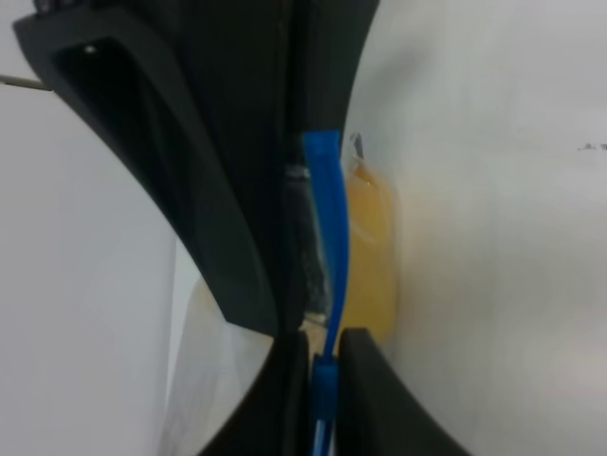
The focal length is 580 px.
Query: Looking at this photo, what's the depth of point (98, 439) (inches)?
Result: approx. 13.4in
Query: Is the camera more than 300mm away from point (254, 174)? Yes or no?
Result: no
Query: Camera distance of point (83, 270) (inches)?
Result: approx. 13.5in
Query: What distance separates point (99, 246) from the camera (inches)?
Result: approx. 13.7in
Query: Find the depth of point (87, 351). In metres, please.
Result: approx. 0.341m
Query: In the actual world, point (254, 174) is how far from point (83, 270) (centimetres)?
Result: approx. 27.1cm
